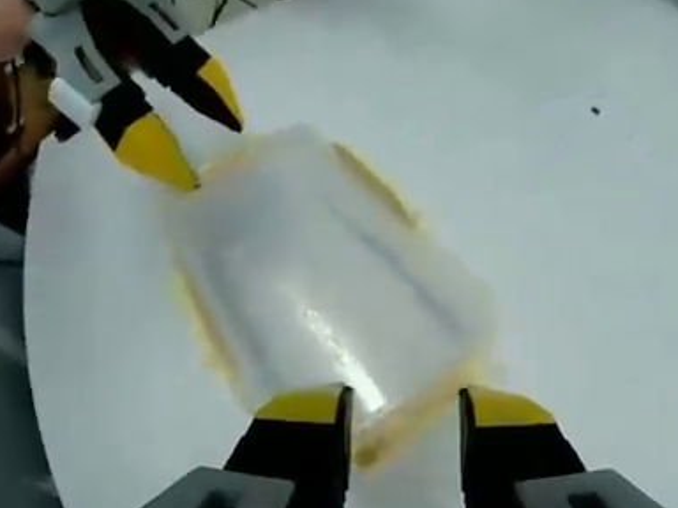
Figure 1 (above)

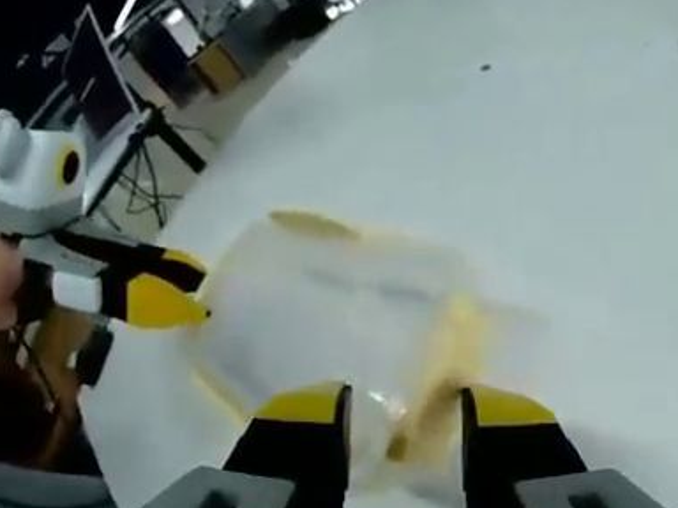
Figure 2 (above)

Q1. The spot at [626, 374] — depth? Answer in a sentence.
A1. The photo places the spot at [626, 374] at a depth of 13.0 cm.

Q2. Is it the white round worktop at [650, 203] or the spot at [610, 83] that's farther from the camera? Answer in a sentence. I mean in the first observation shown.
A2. Comparing the spot at [610, 83] and the white round worktop at [650, 203], the more distant object is the spot at [610, 83].

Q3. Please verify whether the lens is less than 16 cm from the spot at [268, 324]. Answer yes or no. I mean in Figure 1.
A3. No.

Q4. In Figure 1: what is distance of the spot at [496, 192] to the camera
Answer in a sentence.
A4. The photo places the spot at [496, 192] at a depth of 24.8 cm.

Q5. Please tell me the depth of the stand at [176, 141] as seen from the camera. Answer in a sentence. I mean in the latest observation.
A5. The camera is separated from the stand at [176, 141] by 78.9 cm.

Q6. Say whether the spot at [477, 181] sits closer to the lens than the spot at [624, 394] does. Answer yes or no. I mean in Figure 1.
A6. No.

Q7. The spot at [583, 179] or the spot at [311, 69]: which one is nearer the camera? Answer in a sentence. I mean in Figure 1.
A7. Looking at the spot at [583, 179] and the spot at [311, 69], what sits nearer the lens is the spot at [583, 179].

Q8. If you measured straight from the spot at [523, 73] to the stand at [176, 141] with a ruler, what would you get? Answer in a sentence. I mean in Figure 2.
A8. distance from the spot at [523, 73] to the stand at [176, 141] is roughly 75.3 cm

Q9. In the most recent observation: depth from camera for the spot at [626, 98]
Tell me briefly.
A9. The spot at [626, 98] sits 20.6 cm from the camera.

